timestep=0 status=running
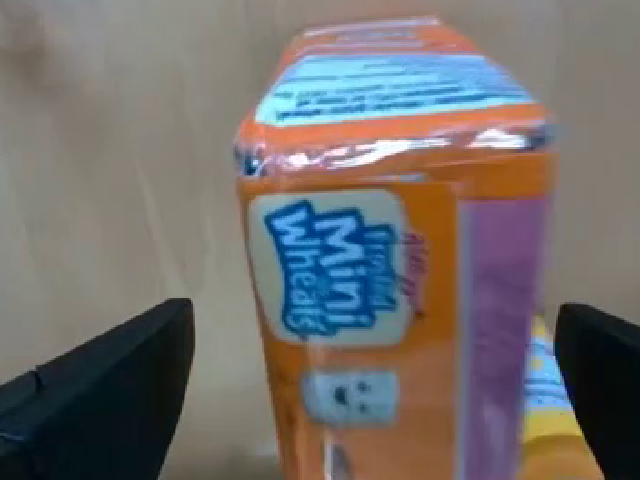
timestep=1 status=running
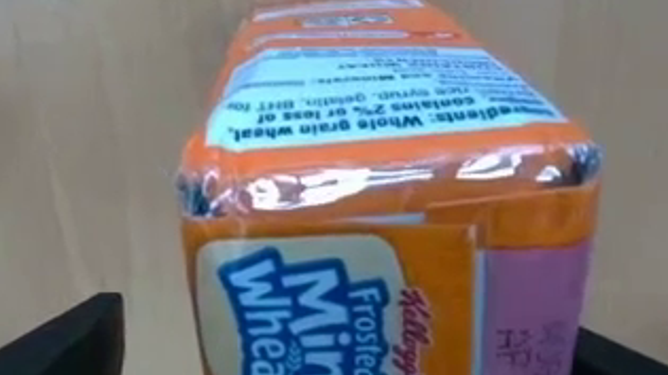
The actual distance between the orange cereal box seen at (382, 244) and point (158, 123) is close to 14 centimetres.
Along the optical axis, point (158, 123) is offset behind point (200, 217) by 12 centimetres.
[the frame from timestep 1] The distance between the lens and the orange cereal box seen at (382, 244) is 7 centimetres.
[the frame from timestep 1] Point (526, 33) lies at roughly 19 centimetres from the camera.
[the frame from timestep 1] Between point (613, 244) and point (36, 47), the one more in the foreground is point (36, 47).
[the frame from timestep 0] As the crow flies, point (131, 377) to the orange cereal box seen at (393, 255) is 4 centimetres.
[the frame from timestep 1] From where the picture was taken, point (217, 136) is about 7 centimetres away.
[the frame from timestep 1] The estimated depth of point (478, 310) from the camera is 7 centimetres.
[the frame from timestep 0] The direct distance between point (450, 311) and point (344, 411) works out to 2 centimetres.
